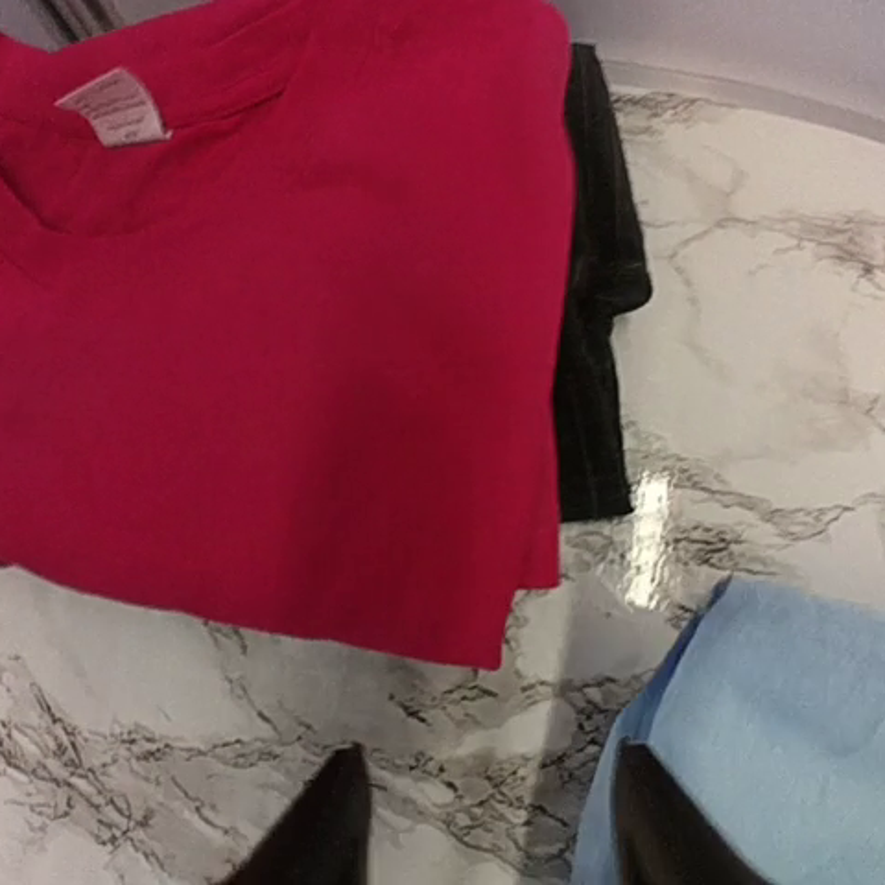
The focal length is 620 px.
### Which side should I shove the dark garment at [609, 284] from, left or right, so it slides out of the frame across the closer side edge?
left

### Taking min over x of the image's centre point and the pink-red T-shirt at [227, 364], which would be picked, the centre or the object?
the object

